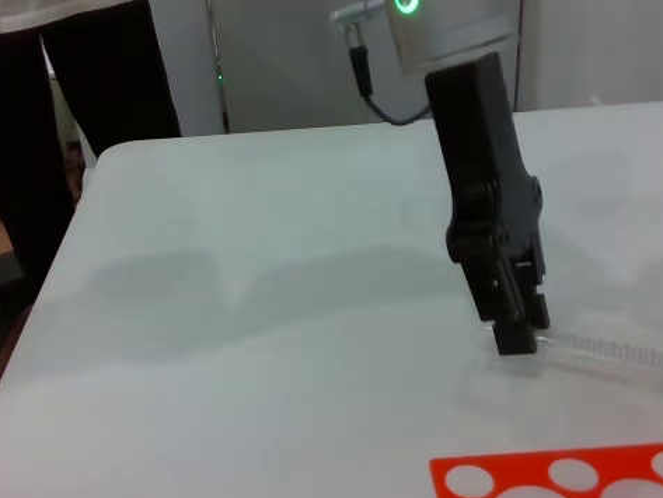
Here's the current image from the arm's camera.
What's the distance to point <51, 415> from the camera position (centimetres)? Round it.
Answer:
44 cm
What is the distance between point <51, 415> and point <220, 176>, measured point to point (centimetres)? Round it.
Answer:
29 cm
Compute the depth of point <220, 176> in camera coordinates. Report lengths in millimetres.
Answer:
681 mm
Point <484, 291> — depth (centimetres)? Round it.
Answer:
45 cm
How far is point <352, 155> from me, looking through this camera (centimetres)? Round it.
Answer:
71 cm
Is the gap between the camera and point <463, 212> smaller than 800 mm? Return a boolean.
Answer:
True
